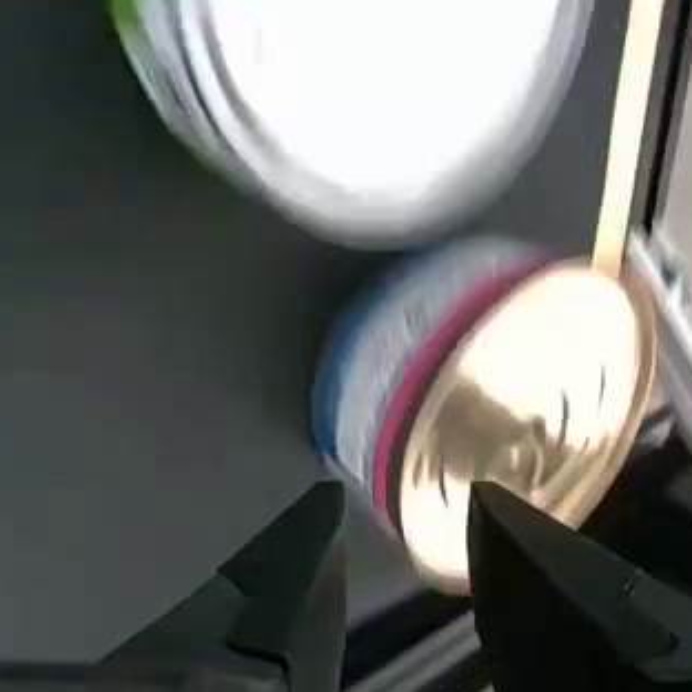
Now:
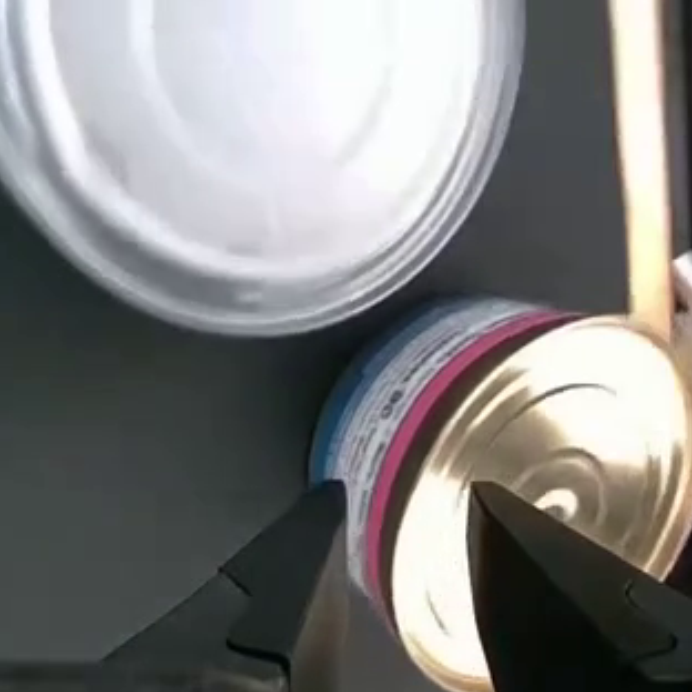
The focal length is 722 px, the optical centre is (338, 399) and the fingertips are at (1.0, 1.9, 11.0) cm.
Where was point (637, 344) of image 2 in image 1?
[614, 297]
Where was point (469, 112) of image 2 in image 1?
[540, 70]
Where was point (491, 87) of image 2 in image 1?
[557, 57]
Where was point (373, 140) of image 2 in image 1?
[471, 91]
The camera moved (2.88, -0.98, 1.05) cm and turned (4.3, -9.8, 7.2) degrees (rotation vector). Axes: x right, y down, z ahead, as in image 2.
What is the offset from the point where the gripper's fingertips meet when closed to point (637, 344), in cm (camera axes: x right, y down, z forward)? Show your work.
Match in image 1: (614, 297)
Lens distortion: small
With the camera's turn undone = (614, 297) rotated by (-4.3, 9.8, -7.2) degrees = (750, 301)
Disparity in x = 750 − 637 = 113 px
Pixels from centre = 750 − 338 = 412 px
Depth = (focal length × move right − pixels from centre × move ahead) / disparity = (722 × 2.88 − 412 × 1.05) / 113 = (2079.36 − 432.6) / 113 = 1646.76 / 113 = 14.6 cm
Right of the camera = (x − centre x) × depth / focal length = (637 − 338) × 14.6 / 722 = 6.0 cm
Down from the camera = (y − centre y) × depth / focal length = (344 − 399) × 14.6 / 722 = -1.1 cm
From the fingertips = (right, down, depth) − fingertips = (6.0, -1.1, 14.6) − (1.0, 1.9, 11.0) = (5.0, -3.0, 3.6) cm
Would closing now pinch that exact spot? no
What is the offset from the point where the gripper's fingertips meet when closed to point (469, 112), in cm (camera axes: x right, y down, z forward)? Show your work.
Match in image 1: (540, 70)
Lens distortion: small
With the camera's turn undone = (540, 70) rotated by (-4.3, 9.8, -7.2) degrees = (630, 85)
Disparity in x = 630 − 469 = 161 px
Pixels from centre = 630 − 338 = 292 px
Depth = (focal length × move right − pixels from centre × move ahead) / disparity = (722 × 2.88 − 292 × 1.05) / 161 = (2079.36 − 306.6) / 161 = 1772.76 / 161 = 11.0 cm
Right of the camera = (x − centre x) × depth / focal length = (469 − 338) × 11.0 / 722 = 2.0 cm
Down from the camera = (y − centre y) × depth / focal length = (112 − 399) × 11.0 / 722 = -4.4 cm
From the fingertips = (right, down, depth) − fingertips = (2.0, -4.4, 11.0) − (1.0, 1.9, 11.0) = (1.0, -6.3, 0.0) cm
Would closing now pinch that exact spot? no
